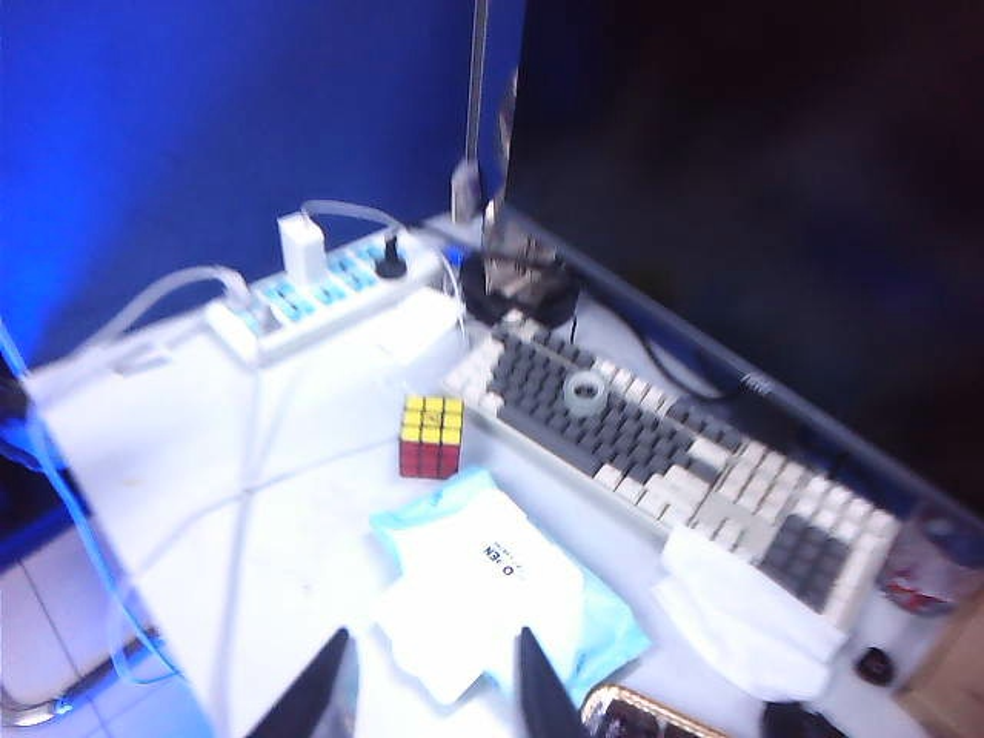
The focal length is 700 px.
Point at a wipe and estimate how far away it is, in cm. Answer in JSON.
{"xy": [483, 577], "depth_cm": 56.1}
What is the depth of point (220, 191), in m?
0.747
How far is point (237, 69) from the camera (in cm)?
67.9
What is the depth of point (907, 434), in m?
0.502
